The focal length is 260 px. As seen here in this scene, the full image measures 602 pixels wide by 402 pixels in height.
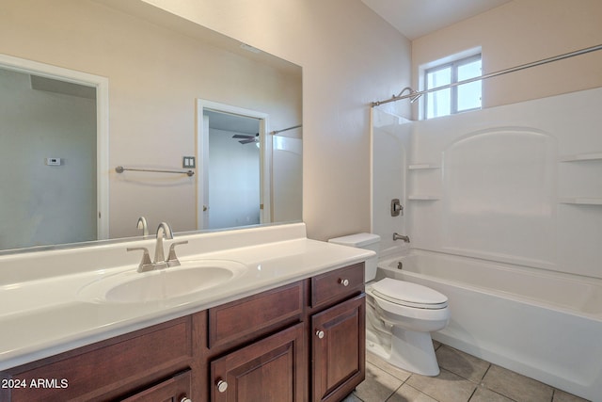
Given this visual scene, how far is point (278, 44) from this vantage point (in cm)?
163

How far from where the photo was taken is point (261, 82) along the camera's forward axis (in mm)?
1567

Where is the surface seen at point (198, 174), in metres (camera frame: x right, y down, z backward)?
(-0.51, -0.13, -1.30)

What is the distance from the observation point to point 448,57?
266cm

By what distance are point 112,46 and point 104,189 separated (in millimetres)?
585

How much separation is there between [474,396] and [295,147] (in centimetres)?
177

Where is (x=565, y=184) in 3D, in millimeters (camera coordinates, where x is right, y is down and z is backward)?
(1981, -120, -1973)

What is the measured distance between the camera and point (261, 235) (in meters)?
1.52

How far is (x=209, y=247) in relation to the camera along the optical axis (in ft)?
4.29

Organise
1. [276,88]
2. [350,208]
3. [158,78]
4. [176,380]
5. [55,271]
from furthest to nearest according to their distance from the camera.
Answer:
[350,208] → [276,88] → [158,78] → [55,271] → [176,380]

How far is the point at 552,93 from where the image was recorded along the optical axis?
2.13 m

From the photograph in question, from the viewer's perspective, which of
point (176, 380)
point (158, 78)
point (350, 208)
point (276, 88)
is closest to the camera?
point (176, 380)

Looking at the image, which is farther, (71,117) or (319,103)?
(319,103)

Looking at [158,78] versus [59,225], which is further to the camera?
[158,78]

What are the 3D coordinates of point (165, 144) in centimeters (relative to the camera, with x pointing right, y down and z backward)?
(-63, -26, -122)

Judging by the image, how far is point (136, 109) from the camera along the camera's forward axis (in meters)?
1.14

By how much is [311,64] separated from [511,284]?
2350 millimetres

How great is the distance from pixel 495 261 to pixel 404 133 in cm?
142

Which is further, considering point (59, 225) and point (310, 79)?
point (310, 79)

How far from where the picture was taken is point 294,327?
1.04 metres

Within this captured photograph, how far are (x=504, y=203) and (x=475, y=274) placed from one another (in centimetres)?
67

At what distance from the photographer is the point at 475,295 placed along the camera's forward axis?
1808 mm

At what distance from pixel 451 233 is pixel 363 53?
6.04ft
